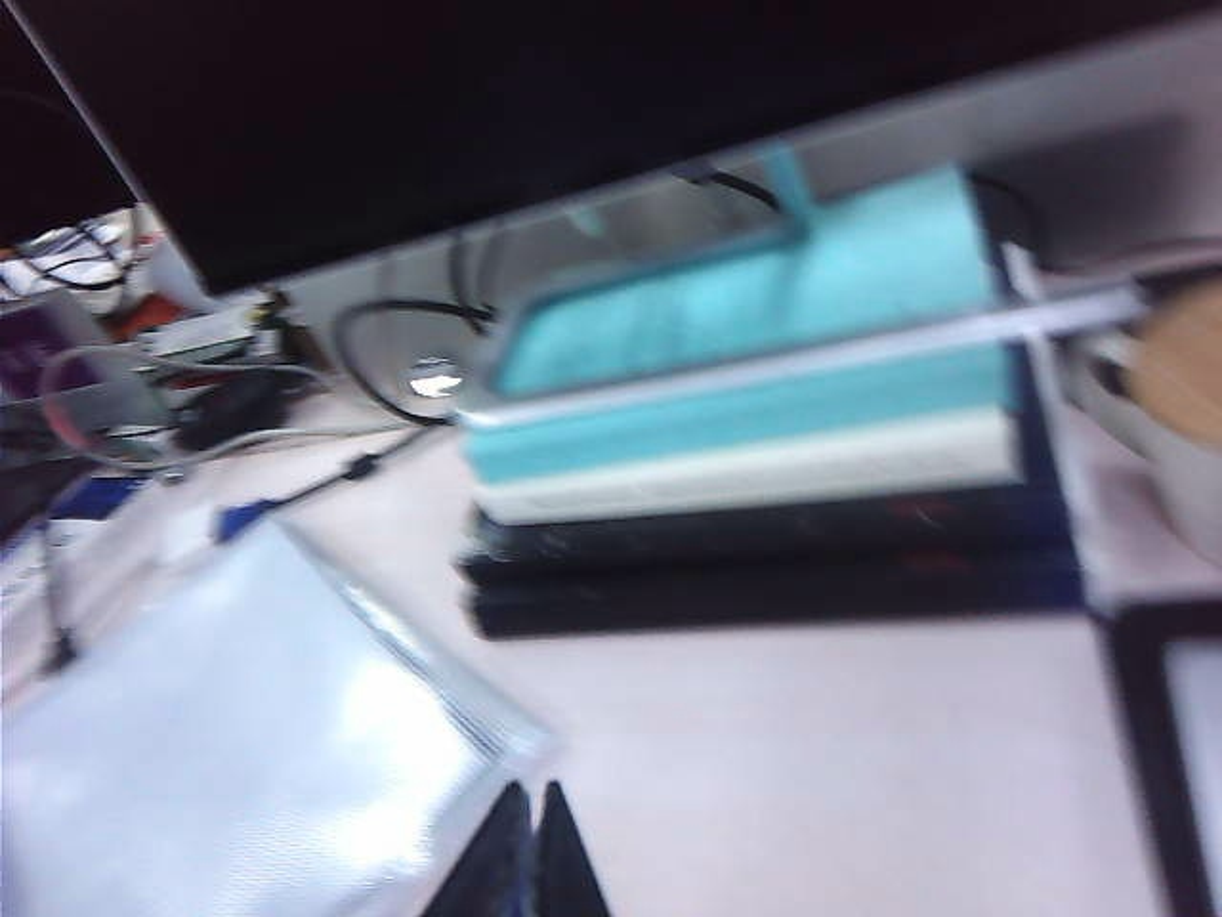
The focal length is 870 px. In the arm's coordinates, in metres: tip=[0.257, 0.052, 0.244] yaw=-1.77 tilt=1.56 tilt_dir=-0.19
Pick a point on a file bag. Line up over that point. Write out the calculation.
File bag: pixel (231, 767)
Going straight down, the gripper lands: below the picture
Gap right in the picture ≈ -0.286 m
Gap up in the picture ≈ 0.227 m
Picture right, in the arm's axes = (cos(yaw), sin(yaw)) = (cos(-1.77), sin(-1.77)) = (-0.198, -0.980)
Picture up, in the arm's axes = (-sin(yaw), cos(yaw)) = (0.980, -0.198)
Move = gap right × picture right + gap up × picture up = -0.286 × (-0.198, -0.980) + 0.227 × (0.980, -0.198) = (0.279, 0.235) m
Target = tip + move = (0.257, 0.052) + (0.279, 0.235) = (0.536, 0.287) m
Distance to move = √(0.279² + 0.235²) = 0.365 m
Lined up before moving (within 0.02 m)? 0.365 ≥ 0.02, so no
